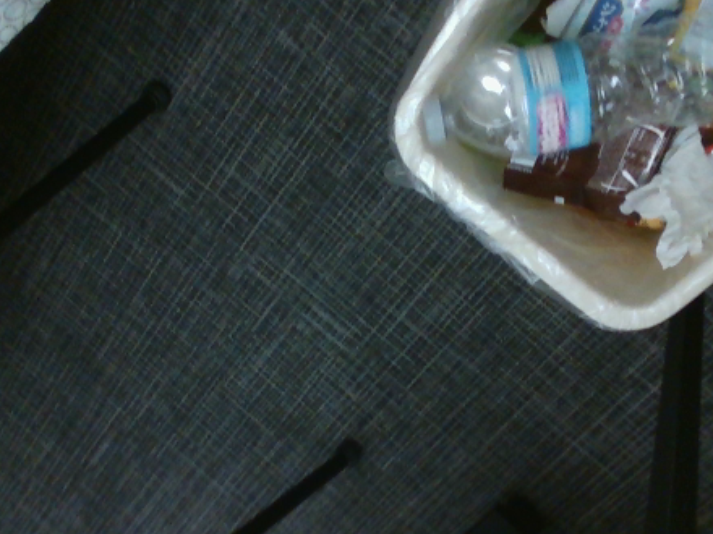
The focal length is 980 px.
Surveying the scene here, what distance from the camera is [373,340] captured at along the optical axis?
3.543ft

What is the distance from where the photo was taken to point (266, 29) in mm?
991

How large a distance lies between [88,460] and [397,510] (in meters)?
0.428

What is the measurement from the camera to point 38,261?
3.909 ft

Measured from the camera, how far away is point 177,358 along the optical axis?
3.869ft

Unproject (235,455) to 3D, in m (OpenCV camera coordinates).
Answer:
(-0.149, 0.233, 1.203)

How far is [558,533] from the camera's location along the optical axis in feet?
3.564

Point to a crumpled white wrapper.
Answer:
(692,185)

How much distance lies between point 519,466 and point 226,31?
559mm

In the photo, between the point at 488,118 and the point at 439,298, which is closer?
the point at 488,118

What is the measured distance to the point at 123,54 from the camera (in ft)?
3.452

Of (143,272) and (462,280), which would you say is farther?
(143,272)

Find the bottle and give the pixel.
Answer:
[556,96]

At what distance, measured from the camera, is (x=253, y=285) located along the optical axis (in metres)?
1.104

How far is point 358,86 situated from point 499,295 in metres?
0.256

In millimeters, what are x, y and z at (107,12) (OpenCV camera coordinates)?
(-261, -267, 1042)

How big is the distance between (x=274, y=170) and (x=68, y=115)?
0.251m

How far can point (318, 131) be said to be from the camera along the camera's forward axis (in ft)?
3.319

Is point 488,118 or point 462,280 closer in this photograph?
point 488,118
